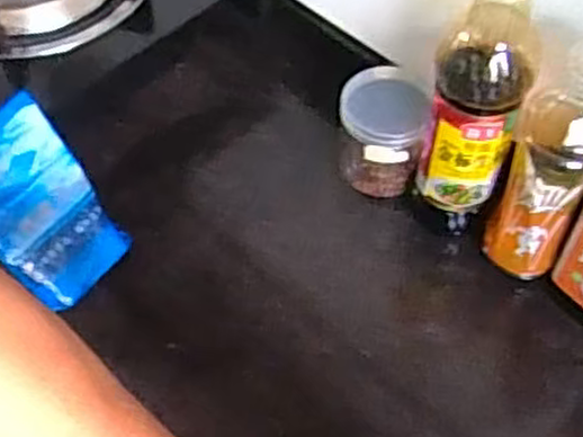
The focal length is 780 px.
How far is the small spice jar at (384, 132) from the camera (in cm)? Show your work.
Opposite edges: (384, 66), (384, 199)
True size ≈ 12.2 cm
Size in the image = 199 - 66 = 133 px
Depth = focal length · true size / size in the image = 780 · 12.2 / 133 = 71.5 cm
